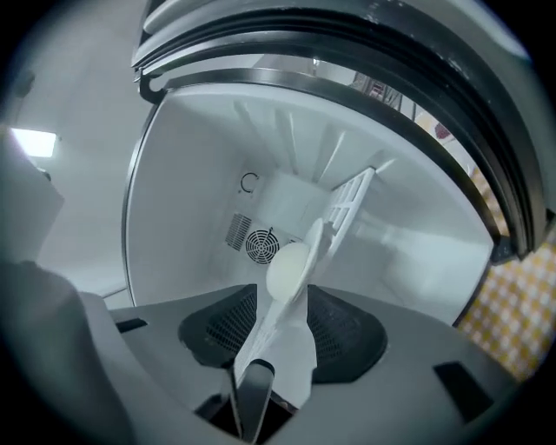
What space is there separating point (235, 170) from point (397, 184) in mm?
286

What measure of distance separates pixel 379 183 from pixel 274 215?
0.21 m

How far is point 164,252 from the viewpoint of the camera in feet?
0.62

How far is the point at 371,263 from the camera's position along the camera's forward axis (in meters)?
0.25

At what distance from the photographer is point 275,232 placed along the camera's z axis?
290 millimetres

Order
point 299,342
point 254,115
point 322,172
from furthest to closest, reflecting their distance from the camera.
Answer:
point 299,342
point 322,172
point 254,115

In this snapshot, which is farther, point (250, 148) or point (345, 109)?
point (250, 148)

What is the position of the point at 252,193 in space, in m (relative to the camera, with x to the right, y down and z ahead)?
(-0.058, -0.066, 0.291)

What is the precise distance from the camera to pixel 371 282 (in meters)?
0.23

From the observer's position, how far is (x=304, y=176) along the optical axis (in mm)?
233

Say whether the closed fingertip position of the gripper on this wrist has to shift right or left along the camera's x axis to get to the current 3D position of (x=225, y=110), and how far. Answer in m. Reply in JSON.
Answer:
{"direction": "left", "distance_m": 0.044}

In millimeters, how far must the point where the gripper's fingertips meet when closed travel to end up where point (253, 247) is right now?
203

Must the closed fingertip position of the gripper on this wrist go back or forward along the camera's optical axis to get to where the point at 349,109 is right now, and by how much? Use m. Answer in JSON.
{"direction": "back", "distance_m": 0.046}

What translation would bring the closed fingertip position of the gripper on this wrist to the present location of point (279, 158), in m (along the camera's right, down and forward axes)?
(0.009, -0.152, 0.085)

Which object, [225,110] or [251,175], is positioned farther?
[251,175]

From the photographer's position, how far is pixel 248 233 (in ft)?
0.99

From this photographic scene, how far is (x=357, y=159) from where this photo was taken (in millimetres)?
95

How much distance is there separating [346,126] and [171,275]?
13.89 inches

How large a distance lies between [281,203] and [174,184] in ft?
0.66

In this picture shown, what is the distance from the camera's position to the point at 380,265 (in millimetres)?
224

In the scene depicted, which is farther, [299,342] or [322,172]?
[299,342]

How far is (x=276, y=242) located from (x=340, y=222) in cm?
19.1

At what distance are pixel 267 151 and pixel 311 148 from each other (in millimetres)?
89

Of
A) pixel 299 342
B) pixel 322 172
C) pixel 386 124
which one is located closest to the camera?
pixel 386 124

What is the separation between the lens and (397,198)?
4.46 inches

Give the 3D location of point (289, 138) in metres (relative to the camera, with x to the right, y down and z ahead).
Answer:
(0.011, -0.082, 0.116)

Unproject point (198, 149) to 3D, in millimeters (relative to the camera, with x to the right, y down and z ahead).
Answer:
(-122, -111, 168)
